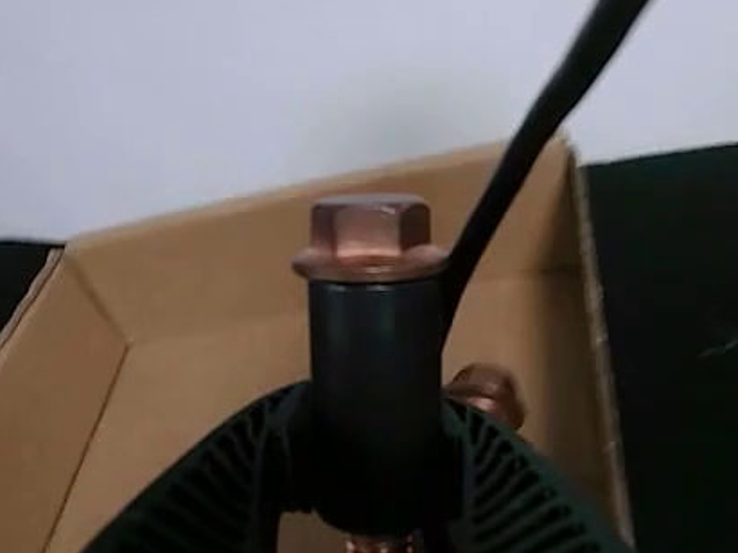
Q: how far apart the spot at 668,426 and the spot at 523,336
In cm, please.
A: About 4.3 cm.
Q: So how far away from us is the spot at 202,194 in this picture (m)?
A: The spot at 202,194 sits about 0.301 m away.
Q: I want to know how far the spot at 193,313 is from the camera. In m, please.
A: 0.253 m.
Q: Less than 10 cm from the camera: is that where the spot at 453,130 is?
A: nope
